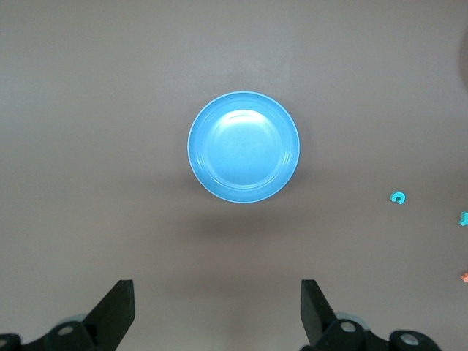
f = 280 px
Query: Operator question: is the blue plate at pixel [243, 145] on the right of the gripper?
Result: yes
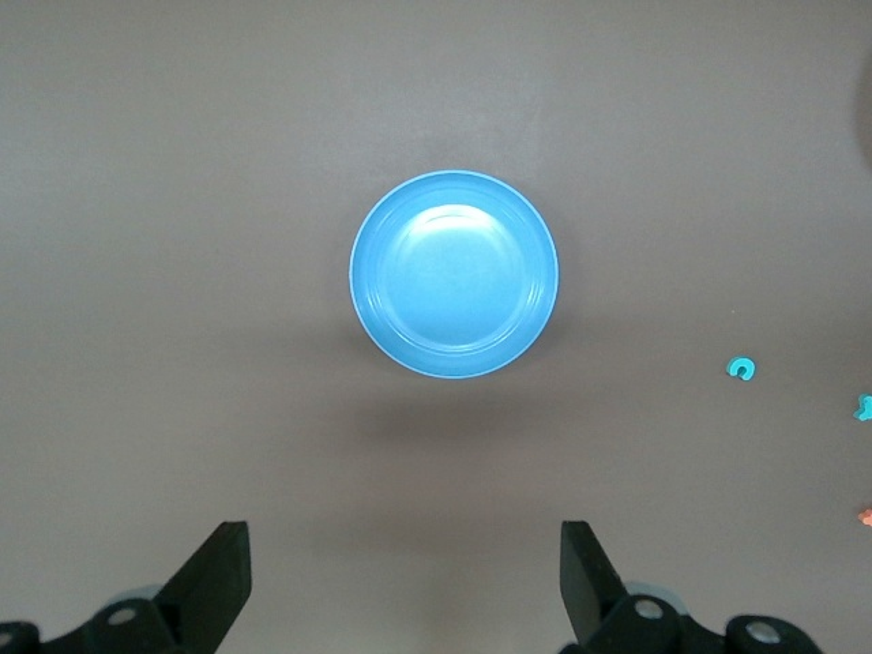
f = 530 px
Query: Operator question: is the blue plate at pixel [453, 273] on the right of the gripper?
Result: yes
